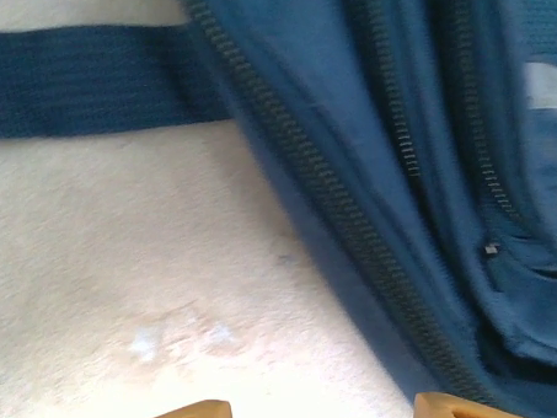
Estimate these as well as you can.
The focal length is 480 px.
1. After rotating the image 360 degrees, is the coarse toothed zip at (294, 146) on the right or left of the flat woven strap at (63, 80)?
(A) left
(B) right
(B) right
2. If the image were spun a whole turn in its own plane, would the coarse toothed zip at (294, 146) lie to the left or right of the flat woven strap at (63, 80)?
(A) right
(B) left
(A) right
